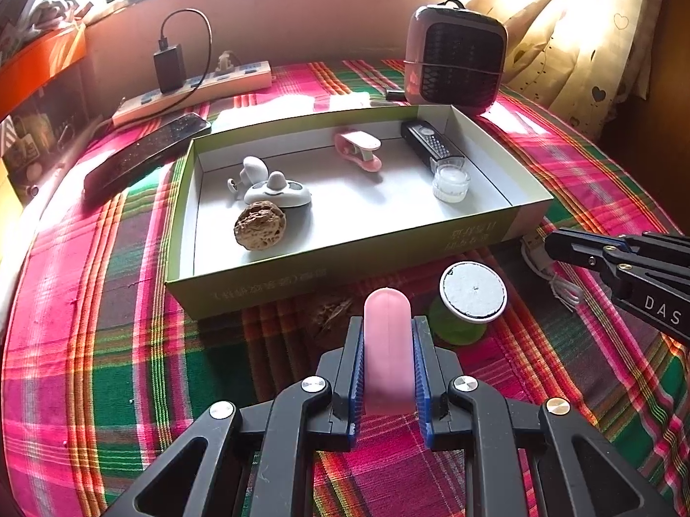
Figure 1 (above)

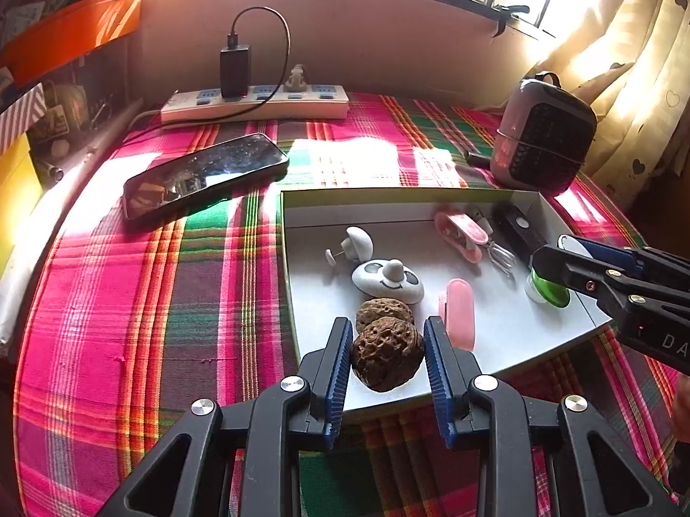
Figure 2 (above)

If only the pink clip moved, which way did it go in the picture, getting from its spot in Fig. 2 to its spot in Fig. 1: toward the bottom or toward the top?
Toward the top

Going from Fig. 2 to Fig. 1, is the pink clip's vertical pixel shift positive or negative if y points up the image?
Positive

